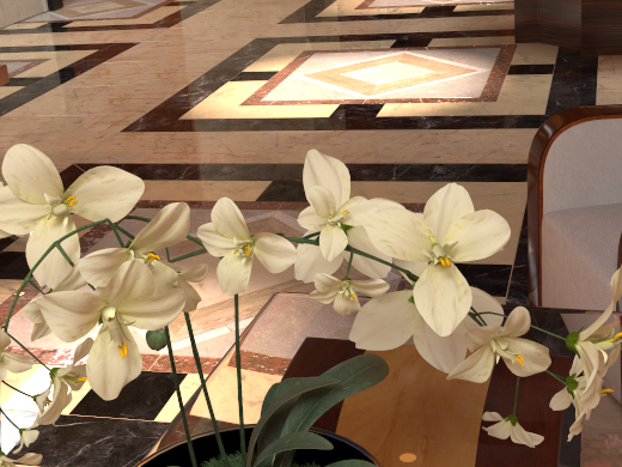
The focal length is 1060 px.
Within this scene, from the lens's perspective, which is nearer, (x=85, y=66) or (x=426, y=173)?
(x=426, y=173)

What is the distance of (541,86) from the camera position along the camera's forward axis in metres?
5.43

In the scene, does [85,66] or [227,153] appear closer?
[227,153]

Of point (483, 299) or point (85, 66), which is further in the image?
point (85, 66)

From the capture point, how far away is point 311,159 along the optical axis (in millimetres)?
1138

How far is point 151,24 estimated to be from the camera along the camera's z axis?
825cm

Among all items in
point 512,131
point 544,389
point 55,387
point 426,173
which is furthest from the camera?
point 512,131

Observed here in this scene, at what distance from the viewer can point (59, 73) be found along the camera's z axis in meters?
6.78

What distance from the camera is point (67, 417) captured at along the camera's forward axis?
8.89ft

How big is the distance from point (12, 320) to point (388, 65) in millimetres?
3452

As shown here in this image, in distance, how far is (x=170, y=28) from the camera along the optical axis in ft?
26.3

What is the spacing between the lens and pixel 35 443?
2602mm

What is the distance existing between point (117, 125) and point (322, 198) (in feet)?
15.1

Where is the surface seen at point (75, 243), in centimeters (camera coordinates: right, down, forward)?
(-22, 1, 100)

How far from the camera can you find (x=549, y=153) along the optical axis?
9.00 ft

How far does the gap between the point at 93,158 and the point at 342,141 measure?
1155mm

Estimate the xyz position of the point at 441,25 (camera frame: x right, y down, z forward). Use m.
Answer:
(0.89, -1.41, 7.19)

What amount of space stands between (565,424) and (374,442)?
0.29m

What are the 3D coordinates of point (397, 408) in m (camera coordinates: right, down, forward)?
(0.14, 0.28, 1.68)

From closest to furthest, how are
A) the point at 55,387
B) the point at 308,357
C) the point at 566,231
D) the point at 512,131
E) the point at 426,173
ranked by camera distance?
1. the point at 55,387
2. the point at 308,357
3. the point at 566,231
4. the point at 426,173
5. the point at 512,131

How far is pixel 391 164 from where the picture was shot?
14.6 feet

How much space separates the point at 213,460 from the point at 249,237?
43 cm

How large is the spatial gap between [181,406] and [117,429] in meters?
1.55
